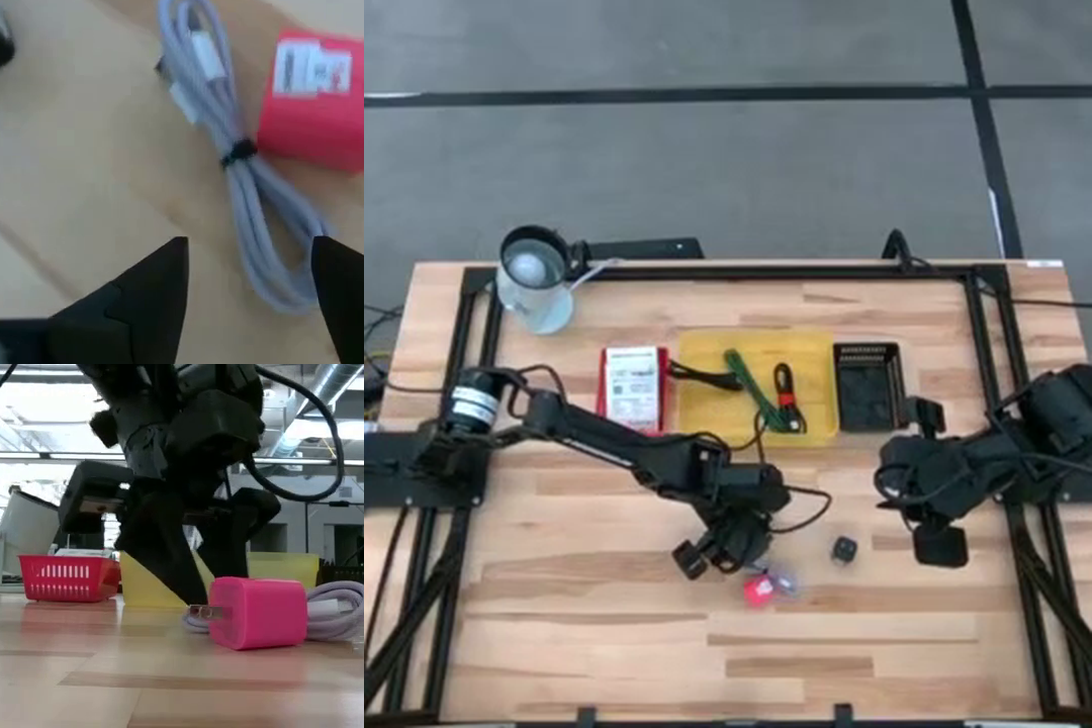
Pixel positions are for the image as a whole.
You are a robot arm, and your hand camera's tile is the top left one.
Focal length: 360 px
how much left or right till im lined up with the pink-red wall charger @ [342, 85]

Measured left/right from the fingertips, the pink-red wall charger @ [342, 85] sits 2.2cm to the right.

